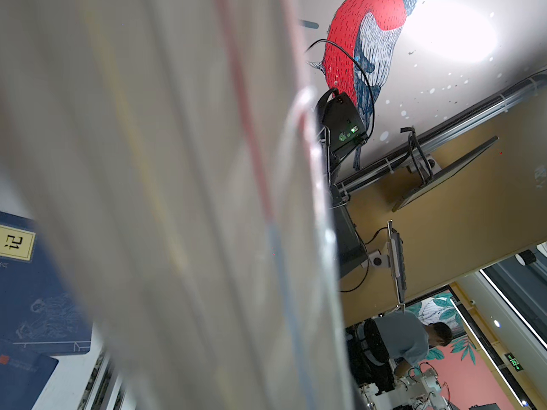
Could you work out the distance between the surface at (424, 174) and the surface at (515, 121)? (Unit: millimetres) 332mm
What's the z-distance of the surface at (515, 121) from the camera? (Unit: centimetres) 83.0cm
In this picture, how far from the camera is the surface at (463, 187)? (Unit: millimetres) 961mm
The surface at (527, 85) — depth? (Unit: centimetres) 69.2cm
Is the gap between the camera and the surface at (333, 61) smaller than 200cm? yes
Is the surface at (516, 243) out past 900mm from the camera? yes
